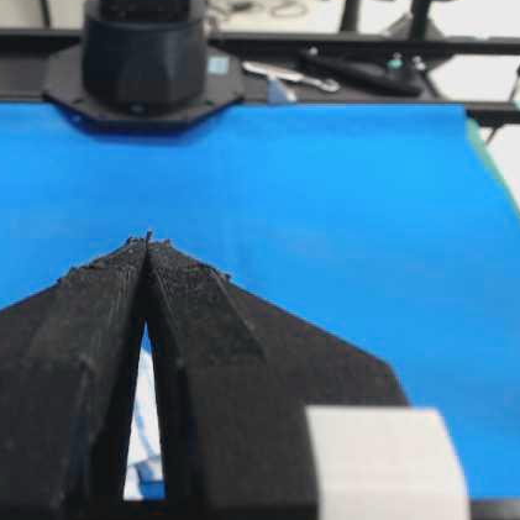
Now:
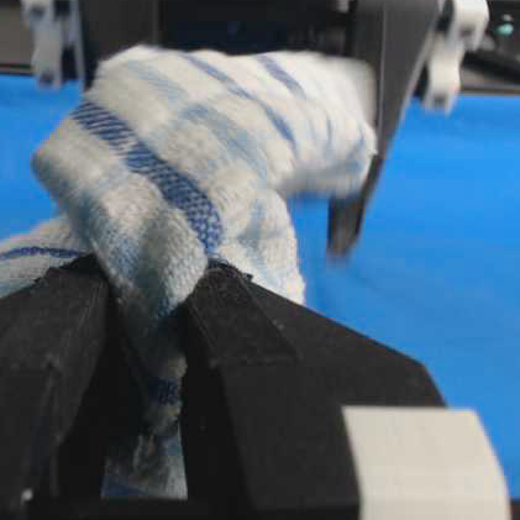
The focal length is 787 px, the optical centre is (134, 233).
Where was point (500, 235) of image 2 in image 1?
[393, 204]
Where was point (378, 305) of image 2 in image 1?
[291, 256]
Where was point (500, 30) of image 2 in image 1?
[391, 63]
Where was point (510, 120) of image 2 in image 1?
[400, 124]
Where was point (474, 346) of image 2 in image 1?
[373, 281]
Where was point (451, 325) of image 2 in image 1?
[352, 267]
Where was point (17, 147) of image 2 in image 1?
out of view
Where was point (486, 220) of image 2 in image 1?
[380, 194]
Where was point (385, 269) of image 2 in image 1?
[297, 231]
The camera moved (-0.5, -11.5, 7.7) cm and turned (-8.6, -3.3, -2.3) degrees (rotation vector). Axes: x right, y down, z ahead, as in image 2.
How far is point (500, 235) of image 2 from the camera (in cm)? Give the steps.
In image 1: (393, 204)
Lens distortion: small
Corrected for the turn = (393, 204) rotated by (8.6, 3.3, 2.3) degrees = (452, 94)
Shift in y = 94 - 235 = -141 px
Pixels from centre = 94 - 233 = -139 px
Depth = (focal length × move down - pixels from centre × move ahead) / shift = (787 × (-11.5) - (-139) × 7.7) / (-141) = (-9050.5 - (-1070.3)) / (-141) = -7980.2 / (-141) = 56.6 cm
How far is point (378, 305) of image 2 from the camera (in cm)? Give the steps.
In image 1: (291, 256)
Lens distortion: small
Corrected for the turn = (291, 256) rotated by (8.6, 3.3, 2.3) degrees = (341, 144)
Shift in y = 144 - 305 = -161 px
Pixels from centre = 144 - 233 = -89 px
Depth = (focal length × move down - pixels from centre × move ahead) / shift = (787 × (-11.5) - (-89) × 7.7) / (-161) = (-9050.5 - (-685.3)) / (-161) = -8365.2 / (-161) = 52.0 cm
